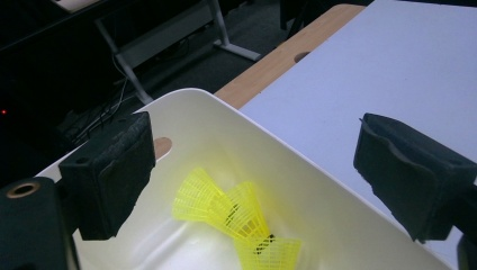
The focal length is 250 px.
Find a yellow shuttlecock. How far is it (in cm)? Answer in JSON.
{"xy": [269, 253], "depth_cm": 21.9}
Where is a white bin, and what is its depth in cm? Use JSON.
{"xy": [315, 212], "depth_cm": 17.8}
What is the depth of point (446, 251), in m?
0.223
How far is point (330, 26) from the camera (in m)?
0.566
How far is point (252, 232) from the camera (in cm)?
23.8
